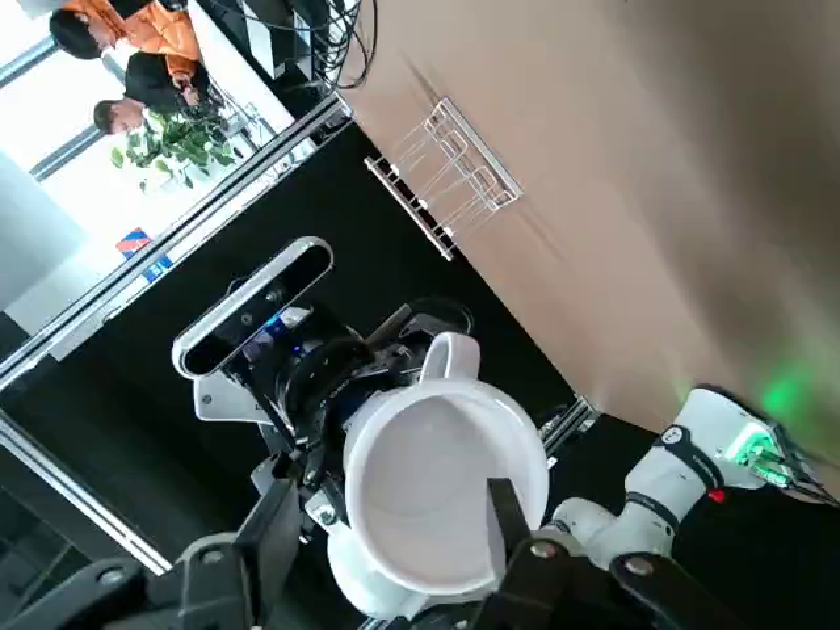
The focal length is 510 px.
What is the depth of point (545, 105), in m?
0.728
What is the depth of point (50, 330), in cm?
127.1
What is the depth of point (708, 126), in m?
0.547
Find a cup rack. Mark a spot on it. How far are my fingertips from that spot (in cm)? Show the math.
Where the fingertips would meet: pixel (393, 495), depth ≈ 15.6 cm
Cup rack: pixel (462, 184), depth ≈ 112.2 cm
Ahead = object depth - fingertip depth = 112.2 - 15.6 = 96.6 cm
Right of the fingertips ≈ 9.9 cm
Down from the fingertips ≈ -34.8 cm
Distance = sqrt(ahead^2 + right^2 + down^2) = sqrt(96.6^2 + 9.9^2 + (-34.8)^2) = 103.2 cm
